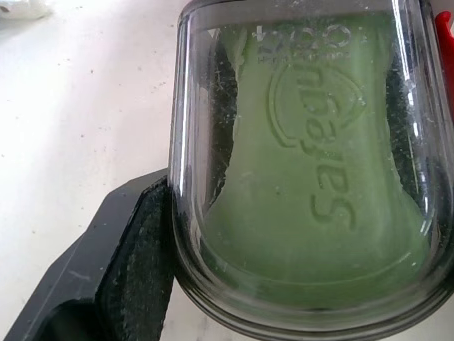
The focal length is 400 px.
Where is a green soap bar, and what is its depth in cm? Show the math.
Location: (312, 223)
Endpoints: (293, 21), (322, 306)
Span in pixels = √((322 − 293)² + (306 − 21)²) = 286 px
Actual span ≈ 5.9 cm
Depth = focal length × actual span ÷ span in pixels = 400 × 5.9 ÷ 286 = 8.3 cm
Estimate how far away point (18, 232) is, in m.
0.17
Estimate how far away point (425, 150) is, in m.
0.08
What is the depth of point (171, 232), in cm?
8.6
